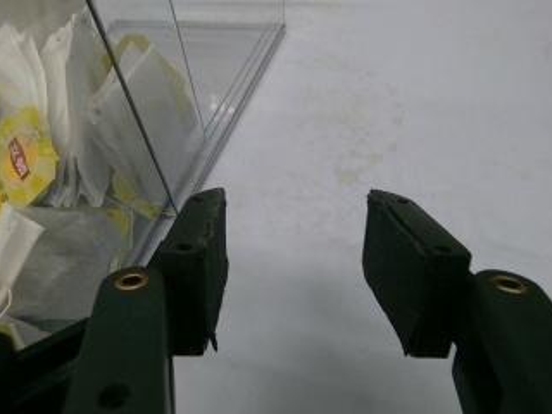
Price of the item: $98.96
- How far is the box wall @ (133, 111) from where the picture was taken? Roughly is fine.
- 0.12 meters.
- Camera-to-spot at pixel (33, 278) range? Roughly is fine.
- 0.11 meters.
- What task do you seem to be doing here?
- You may be about to pick up or put down a tea bag, though your gripper is empty for now.
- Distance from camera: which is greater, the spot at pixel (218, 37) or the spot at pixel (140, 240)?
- The spot at pixel (218, 37).
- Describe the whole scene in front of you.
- Your two dark gripper fingers are spread apart over a white surface with some faint brownish stains. On the left is a transparent container filled with white tea bags that have yellow tags. The area to the right is mostly bare.
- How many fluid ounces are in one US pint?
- There are 16 US fluid ounces in one US pint.
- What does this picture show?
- It shows your open dark gripper jaws above a white surface, next to a clear container holding tea bags with yellow tags.
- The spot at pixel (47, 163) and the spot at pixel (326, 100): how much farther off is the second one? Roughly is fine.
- 0.11 meters.
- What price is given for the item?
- $98.96
